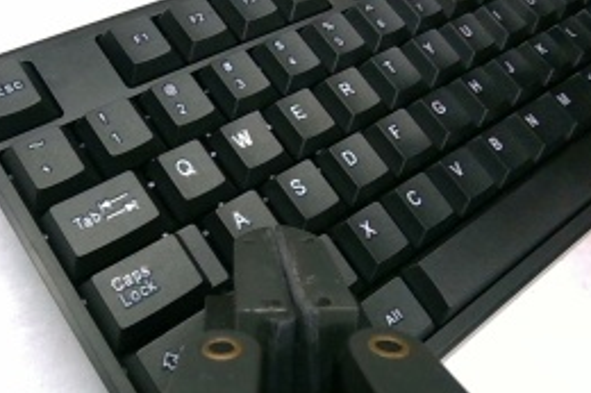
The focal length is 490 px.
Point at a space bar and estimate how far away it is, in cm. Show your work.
Location: (487, 248)
Opposite edges: (517, 186), (551, 231)
Span in pixels = sqrt((551 - 517)**2 + (231 - 186)**2) = 56 px
Real span ~ 1.6 cm
Depth = focal length * real span / span in pixels = 490 * 1.6 / 56 = 14.0 cm
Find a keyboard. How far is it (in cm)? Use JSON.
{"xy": [423, 110], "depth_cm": 14.7}
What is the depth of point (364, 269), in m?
0.13
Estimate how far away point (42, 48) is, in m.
0.13
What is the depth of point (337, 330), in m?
0.07
